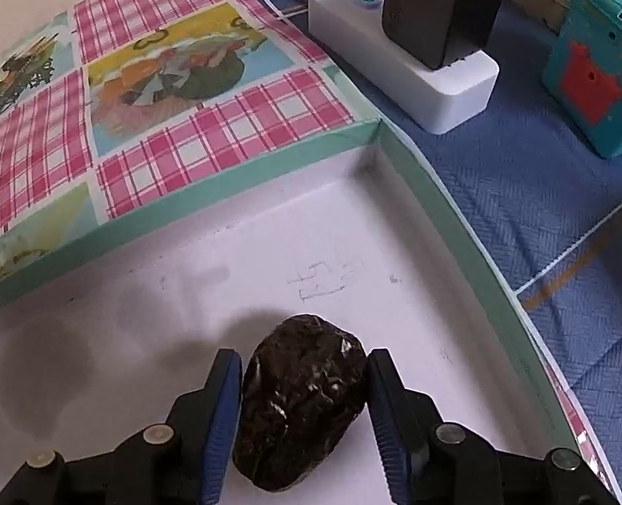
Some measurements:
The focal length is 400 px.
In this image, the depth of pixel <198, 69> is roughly 8 in.
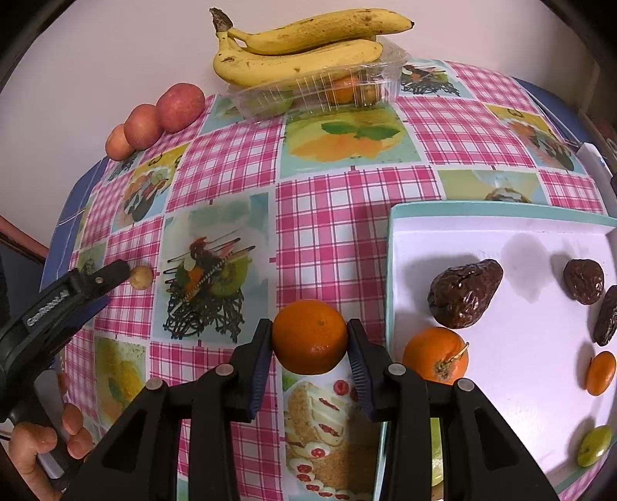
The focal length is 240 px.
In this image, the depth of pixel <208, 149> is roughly 9 in.
